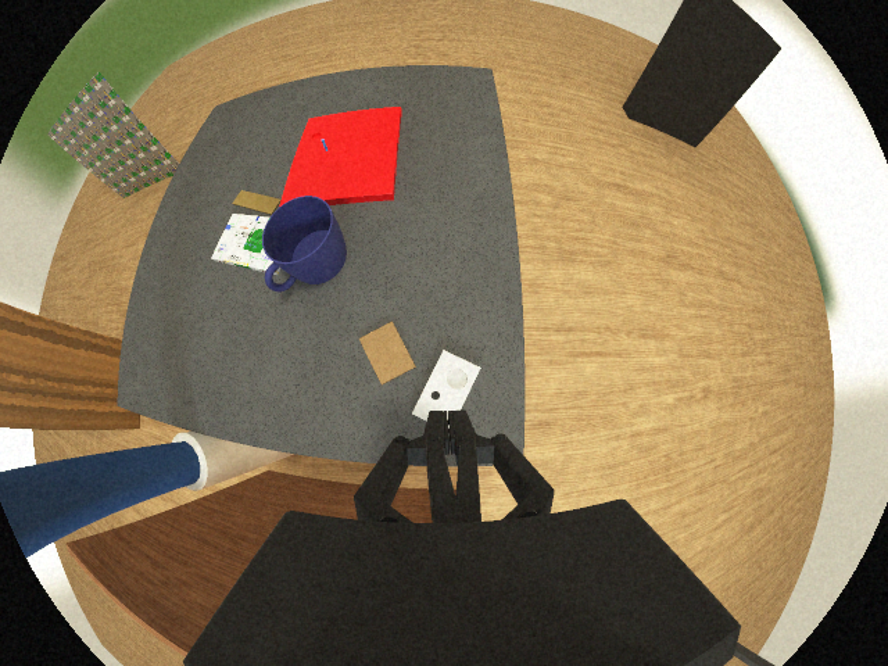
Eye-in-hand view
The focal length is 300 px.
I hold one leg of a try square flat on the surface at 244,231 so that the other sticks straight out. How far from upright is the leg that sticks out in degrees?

around 0 deg

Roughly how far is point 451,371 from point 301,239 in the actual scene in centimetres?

around 27.4 cm

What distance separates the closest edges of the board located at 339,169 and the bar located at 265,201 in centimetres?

around 0.9 cm

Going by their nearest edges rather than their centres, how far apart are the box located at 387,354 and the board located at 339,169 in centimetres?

around 18.2 cm

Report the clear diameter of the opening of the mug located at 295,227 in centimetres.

around 8.7 cm

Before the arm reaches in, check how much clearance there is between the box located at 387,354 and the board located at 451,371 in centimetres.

around 2.0 cm

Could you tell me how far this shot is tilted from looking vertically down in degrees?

around 11 deg

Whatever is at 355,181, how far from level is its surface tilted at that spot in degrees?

around 0 deg

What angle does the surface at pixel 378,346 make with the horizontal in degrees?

around 0 deg

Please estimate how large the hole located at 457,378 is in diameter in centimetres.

around 2.4 cm

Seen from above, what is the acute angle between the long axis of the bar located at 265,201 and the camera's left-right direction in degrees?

around 22 deg

